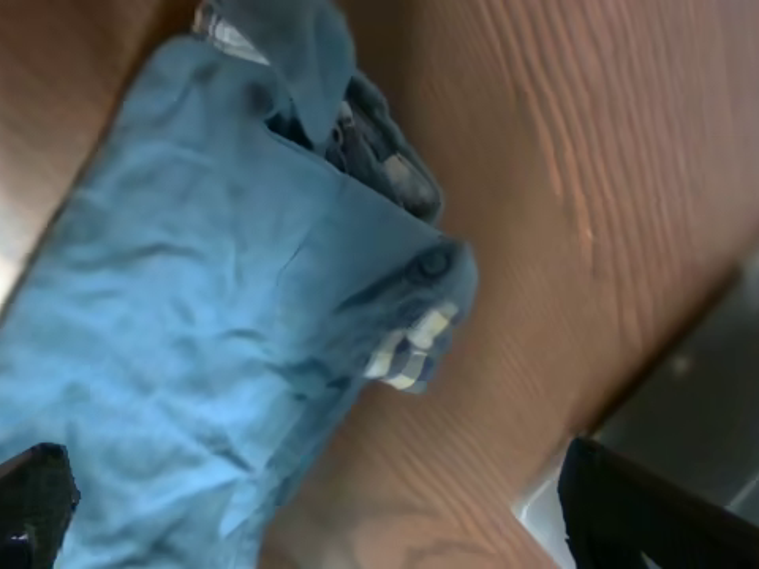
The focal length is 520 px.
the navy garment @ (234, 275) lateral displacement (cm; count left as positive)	+2.4
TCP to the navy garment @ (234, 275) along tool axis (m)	0.094
